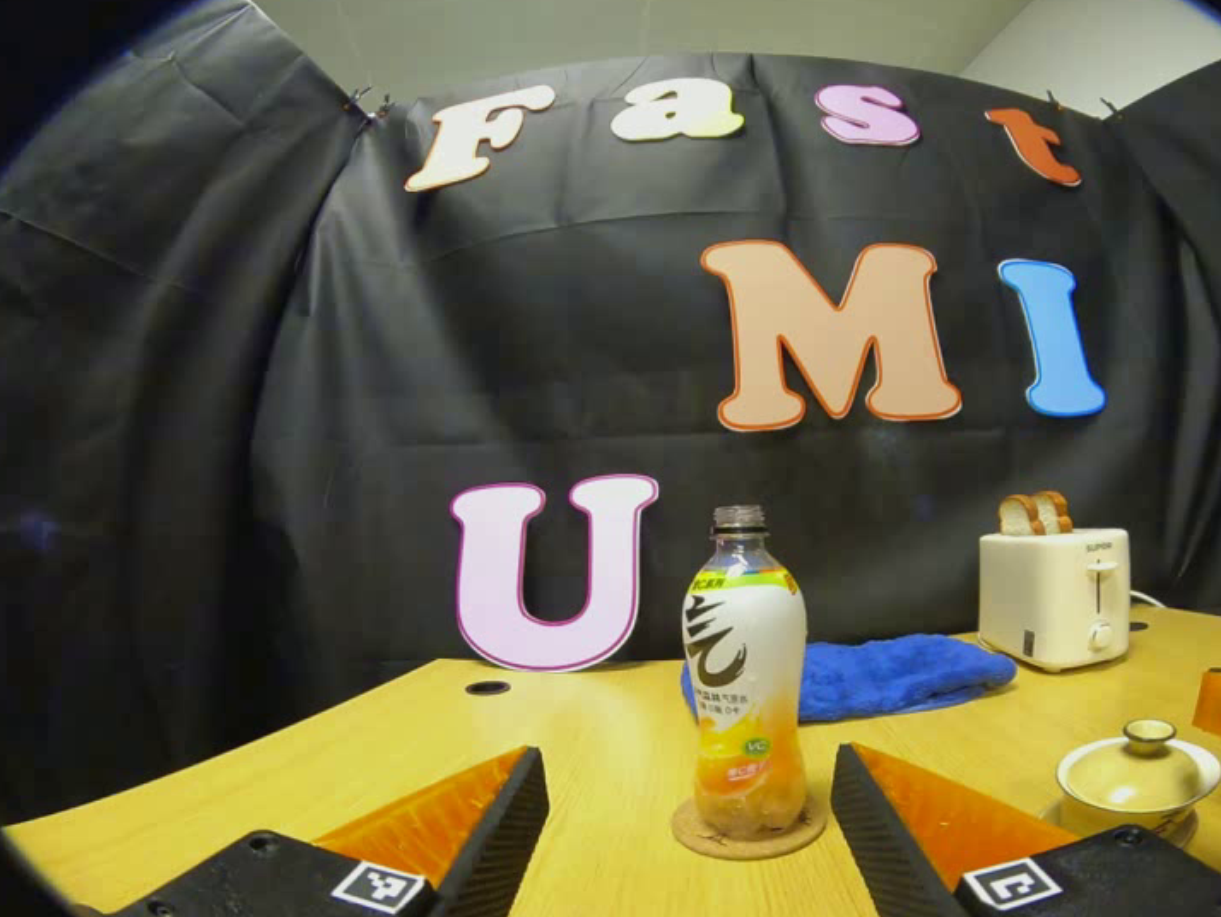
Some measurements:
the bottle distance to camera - 23.5 cm
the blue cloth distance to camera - 45.3 cm
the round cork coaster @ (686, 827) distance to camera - 26.3 cm
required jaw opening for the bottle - 5.1 cm
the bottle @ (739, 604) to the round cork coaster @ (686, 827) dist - 15.9 cm
